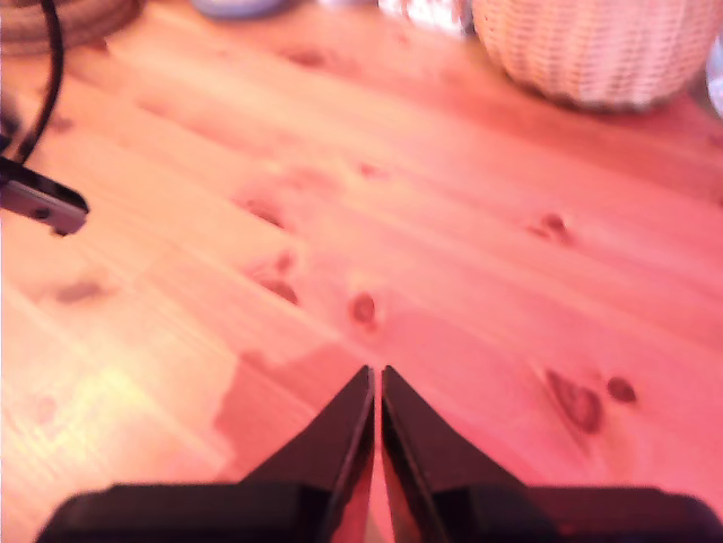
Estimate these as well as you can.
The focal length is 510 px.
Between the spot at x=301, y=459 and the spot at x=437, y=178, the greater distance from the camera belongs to the spot at x=437, y=178.
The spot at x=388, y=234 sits 35.8 cm from the camera.
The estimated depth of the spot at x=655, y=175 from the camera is 38.5 cm.
